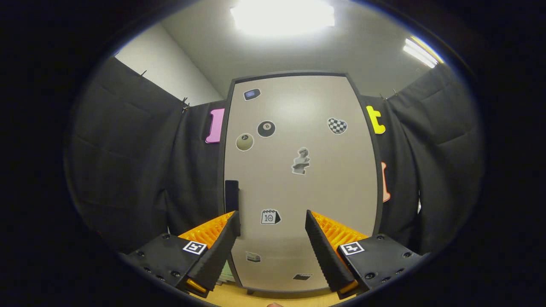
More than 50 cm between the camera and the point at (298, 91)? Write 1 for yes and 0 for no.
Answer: 0
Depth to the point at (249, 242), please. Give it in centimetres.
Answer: 25.3 cm.
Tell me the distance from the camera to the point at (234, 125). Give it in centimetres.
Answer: 32.3 cm.
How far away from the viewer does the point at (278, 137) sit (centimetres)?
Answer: 29.8 cm.
